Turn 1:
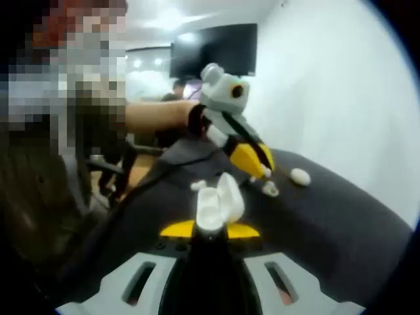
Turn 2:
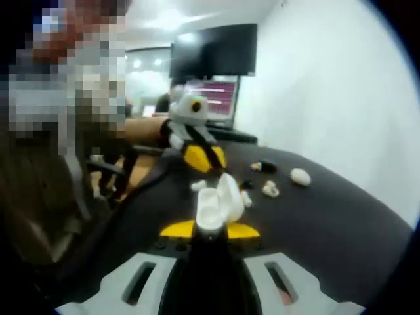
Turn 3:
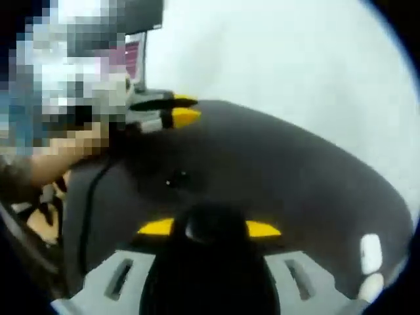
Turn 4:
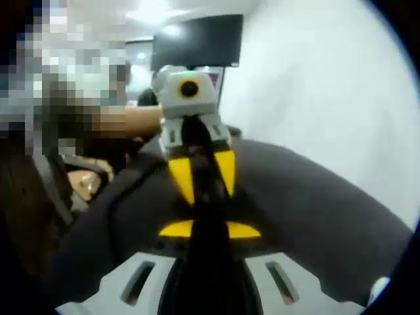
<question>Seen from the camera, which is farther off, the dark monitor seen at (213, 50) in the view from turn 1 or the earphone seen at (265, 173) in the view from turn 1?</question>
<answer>dark monitor</answer>
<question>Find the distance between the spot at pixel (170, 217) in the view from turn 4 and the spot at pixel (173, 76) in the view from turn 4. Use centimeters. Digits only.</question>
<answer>17.2</answer>
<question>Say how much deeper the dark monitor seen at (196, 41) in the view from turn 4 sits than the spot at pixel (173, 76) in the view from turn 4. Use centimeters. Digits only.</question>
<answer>44.8</answer>
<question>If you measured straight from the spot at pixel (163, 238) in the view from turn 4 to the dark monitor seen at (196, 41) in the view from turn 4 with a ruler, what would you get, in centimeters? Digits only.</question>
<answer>92.4</answer>
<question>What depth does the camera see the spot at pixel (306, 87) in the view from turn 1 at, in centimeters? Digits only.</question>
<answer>65.1</answer>
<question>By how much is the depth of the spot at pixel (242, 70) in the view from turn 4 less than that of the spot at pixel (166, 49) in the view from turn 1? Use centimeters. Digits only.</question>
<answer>61.4</answer>
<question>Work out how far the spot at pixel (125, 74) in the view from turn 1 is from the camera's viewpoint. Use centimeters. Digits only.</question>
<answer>200.8</answer>
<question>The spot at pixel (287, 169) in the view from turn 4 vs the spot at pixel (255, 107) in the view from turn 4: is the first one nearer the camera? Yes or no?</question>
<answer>yes</answer>
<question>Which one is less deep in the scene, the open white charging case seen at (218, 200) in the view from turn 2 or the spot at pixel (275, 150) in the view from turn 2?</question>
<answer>open white charging case seen at (218, 200) in the view from turn 2</answer>
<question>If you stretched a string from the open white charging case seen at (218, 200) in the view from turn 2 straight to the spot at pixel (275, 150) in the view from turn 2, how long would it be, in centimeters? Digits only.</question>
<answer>72.1</answer>
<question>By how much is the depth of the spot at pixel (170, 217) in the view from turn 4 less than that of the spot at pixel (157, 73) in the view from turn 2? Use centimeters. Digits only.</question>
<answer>205.2</answer>
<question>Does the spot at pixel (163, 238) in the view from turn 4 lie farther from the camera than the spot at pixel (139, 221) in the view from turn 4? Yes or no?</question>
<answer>no</answer>
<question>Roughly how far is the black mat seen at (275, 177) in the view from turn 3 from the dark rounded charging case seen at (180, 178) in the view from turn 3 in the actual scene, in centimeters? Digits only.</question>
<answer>13.7</answer>
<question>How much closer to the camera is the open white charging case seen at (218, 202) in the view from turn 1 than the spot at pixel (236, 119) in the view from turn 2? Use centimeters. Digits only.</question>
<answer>215.0</answer>
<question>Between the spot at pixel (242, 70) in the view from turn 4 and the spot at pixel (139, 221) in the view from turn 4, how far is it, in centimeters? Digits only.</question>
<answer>179.2</answer>
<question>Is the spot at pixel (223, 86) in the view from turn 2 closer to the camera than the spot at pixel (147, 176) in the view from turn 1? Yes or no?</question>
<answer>no</answer>
